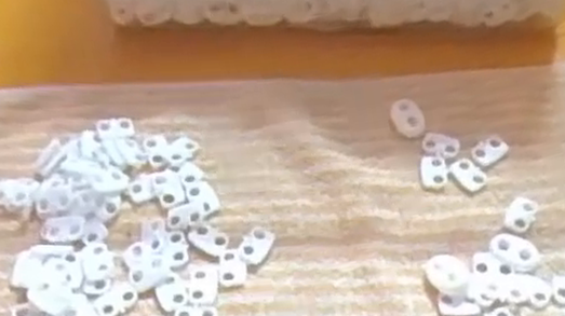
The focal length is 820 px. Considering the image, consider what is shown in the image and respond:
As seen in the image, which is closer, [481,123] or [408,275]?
[408,275]

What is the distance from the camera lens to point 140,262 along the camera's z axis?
0.374m

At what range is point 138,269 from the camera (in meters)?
0.372

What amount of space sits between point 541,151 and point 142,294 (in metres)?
0.205

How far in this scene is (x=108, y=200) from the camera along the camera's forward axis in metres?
0.393

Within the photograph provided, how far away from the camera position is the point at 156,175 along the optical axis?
404 millimetres

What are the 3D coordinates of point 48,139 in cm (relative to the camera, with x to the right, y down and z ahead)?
(-11.8, -0.9, 41.9)

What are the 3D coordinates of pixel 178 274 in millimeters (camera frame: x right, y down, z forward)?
(-47, 53, 371)

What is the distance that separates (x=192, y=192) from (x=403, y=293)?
0.369ft

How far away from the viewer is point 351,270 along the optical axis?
36.9cm

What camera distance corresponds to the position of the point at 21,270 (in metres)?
0.374

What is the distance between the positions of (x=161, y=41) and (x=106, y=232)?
0.422 feet

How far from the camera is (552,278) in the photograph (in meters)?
0.360

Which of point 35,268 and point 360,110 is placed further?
point 360,110

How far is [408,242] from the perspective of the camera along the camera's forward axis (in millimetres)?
374

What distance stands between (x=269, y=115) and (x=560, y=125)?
148 millimetres

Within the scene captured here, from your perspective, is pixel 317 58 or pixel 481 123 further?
pixel 317 58

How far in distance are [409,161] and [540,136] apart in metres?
0.068

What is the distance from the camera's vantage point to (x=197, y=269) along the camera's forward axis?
1.223 ft

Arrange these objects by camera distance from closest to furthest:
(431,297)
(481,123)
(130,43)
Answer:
(431,297) < (481,123) < (130,43)

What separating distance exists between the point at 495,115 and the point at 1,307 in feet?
0.834

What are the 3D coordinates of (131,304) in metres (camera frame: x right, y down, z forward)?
(-0.067, 0.065, 0.365)

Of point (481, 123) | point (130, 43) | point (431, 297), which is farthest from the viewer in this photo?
point (130, 43)
